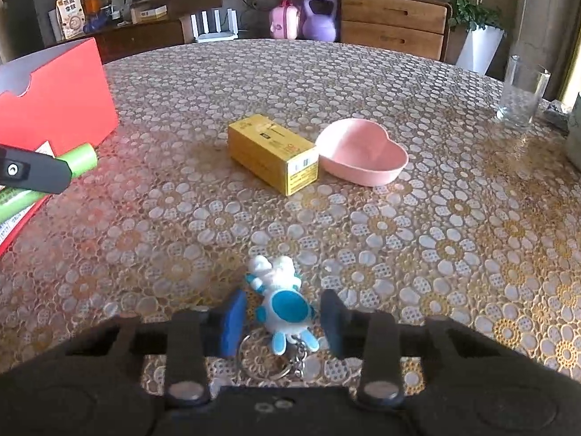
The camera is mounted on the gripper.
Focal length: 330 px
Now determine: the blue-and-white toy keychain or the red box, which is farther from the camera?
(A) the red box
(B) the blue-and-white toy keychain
(A) the red box
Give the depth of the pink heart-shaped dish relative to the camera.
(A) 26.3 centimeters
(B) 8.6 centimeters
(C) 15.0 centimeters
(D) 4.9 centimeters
(A) 26.3 centimeters
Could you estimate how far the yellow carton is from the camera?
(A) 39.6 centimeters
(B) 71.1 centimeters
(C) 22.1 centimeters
(C) 22.1 centimeters
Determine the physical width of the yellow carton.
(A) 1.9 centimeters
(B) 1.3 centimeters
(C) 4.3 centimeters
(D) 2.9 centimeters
(C) 4.3 centimeters
